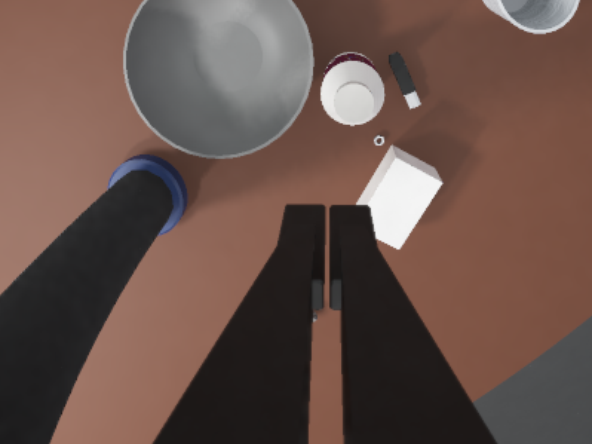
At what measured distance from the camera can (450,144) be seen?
49.8 centimetres

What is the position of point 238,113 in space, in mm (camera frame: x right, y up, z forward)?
(-58, 107, 491)

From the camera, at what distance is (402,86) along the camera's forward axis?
466mm

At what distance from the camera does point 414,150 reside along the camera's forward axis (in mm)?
504

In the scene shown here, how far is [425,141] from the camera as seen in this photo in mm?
499

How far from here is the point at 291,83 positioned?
0.463m

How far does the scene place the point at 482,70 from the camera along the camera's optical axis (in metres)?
0.462

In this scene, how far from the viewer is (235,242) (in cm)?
56.5

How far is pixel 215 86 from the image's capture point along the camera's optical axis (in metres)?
0.489
